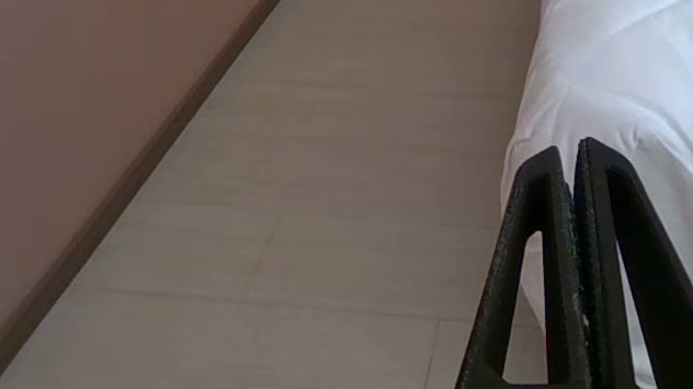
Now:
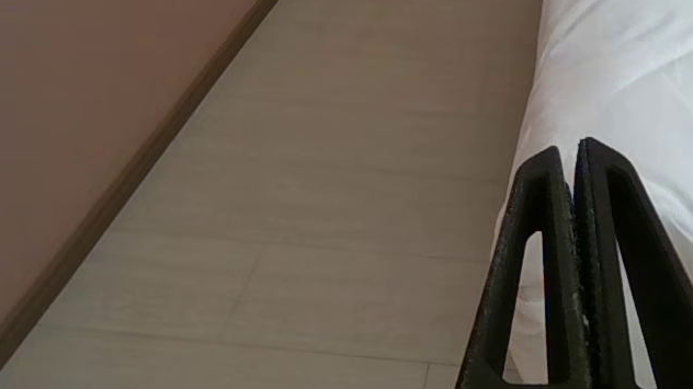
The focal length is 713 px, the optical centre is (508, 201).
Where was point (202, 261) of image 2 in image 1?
[223, 227]
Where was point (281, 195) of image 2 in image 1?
[296, 168]
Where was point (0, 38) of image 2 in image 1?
[38, 14]
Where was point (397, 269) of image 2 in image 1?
[408, 234]
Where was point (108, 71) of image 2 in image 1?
[133, 49]
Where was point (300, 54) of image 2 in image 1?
[312, 38]
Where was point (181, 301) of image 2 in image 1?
[205, 264]
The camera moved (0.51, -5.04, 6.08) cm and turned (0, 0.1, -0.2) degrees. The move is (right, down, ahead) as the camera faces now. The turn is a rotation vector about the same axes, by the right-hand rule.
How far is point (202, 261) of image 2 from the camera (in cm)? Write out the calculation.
Same point in image 1: (223, 227)
Lens distortion: small
Without the rotation = (223, 227) rotated by (0, -0.1, 0.2) degrees = (221, 226)
Disparity in y = 226 − 261 = -35 px
Pixels from centre = 226 − 201 = 25 px
Depth = (focal length × move down − pixels from centre × move ahead) / disparity = (713 × (-5.04) − 25 × 6.08) / (-35) = (-3593.52 − 152) / (-35) = -3745.52 / (-35) = 107.0 cm
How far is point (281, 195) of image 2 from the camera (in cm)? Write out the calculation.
Same point in image 1: (296, 168)
Lens distortion: small
Without the rotation = (296, 168) rotated by (0, -0.1, 0.2) degrees = (295, 167)
Disparity in y = 167 − 195 = -28 px
Pixels from centre = 167 − 201 = -34 px
Depth = (focal length × move down − pixels from centre × move ahead) / disparity = (713 × (-5.04) − (-34) × 6.08) / (-28) = (-3593.52 − (-206.72)) / (-28) = -3386.8 / (-28) = 121.0 cm
